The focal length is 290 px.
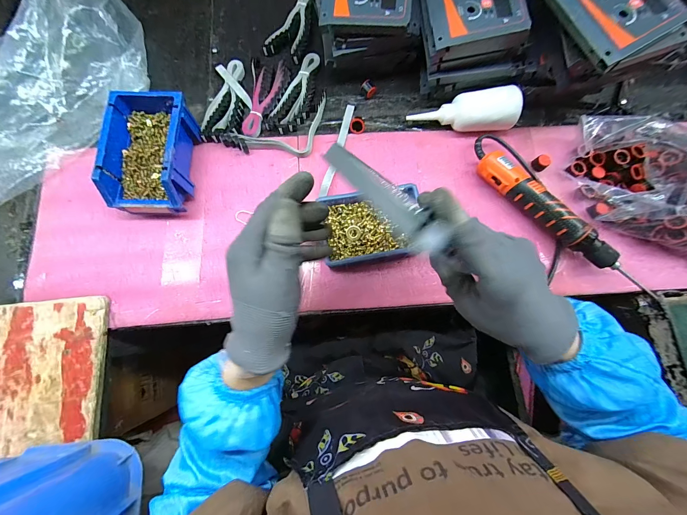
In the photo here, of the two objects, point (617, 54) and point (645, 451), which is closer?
point (645, 451)

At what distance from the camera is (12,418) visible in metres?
0.365

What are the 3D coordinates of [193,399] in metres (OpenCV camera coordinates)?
(-0.124, 0.117, 0.242)

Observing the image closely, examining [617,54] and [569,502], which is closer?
[569,502]

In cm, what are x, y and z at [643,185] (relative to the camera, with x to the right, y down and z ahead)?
(43.3, -10.3, 42.4)

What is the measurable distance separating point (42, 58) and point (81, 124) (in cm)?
10.8

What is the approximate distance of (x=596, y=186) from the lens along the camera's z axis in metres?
0.431

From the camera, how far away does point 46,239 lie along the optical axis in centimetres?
42.8

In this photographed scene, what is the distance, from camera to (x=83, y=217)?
433 mm

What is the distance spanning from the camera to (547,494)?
7.34 inches

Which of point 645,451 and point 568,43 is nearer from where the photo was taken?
point 645,451

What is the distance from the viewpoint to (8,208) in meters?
0.446

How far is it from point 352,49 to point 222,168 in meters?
0.269

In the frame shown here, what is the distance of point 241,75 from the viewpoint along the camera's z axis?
0.500m

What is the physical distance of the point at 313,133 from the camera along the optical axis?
0.477 meters

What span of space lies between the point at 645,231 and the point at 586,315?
0.930ft

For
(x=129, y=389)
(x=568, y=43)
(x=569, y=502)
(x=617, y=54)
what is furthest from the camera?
(x=129, y=389)

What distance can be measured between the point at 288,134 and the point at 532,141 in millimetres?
404

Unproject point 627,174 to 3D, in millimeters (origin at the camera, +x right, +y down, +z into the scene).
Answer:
(424, -125, 439)

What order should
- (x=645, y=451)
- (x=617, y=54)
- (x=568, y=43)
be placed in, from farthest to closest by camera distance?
(x=568, y=43)
(x=617, y=54)
(x=645, y=451)

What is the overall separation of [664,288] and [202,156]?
2.443 ft

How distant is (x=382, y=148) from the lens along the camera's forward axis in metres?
0.475

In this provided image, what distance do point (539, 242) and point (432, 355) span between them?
25.8 cm
